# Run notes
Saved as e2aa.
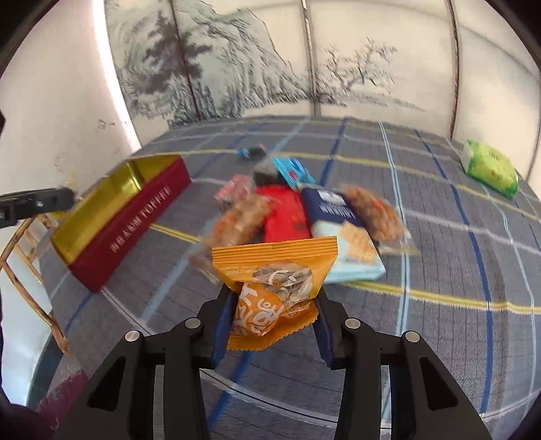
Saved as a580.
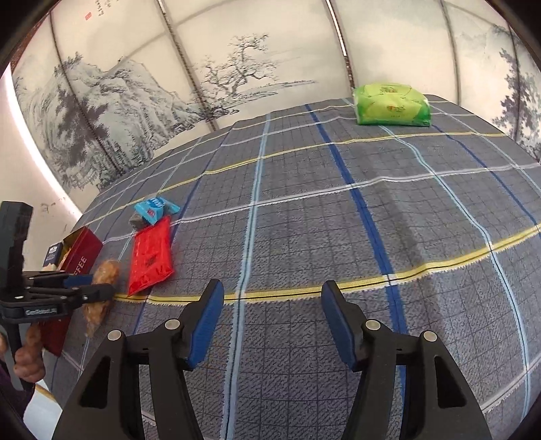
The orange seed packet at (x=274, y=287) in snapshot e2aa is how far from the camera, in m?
The orange seed packet at (x=274, y=287) in snapshot e2aa sits about 0.094m away.

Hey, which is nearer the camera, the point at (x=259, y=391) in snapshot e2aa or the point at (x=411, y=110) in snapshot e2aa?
The point at (x=259, y=391) in snapshot e2aa is the nearer one.

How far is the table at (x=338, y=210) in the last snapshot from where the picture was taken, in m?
I'd estimate 0.179m.

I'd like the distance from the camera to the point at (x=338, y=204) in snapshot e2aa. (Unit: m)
I'd say 0.201m.

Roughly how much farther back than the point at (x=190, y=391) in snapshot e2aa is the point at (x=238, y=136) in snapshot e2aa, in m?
Around 0.410m, I think.

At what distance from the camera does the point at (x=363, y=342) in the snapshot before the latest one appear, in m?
About 0.062m from the camera.

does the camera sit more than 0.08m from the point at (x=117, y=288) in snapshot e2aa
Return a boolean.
true

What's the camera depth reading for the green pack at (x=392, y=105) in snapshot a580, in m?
Its depth is about 0.248m.

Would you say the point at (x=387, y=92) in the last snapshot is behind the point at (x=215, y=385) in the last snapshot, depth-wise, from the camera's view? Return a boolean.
true

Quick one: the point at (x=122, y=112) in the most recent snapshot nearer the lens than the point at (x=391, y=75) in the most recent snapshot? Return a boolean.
false

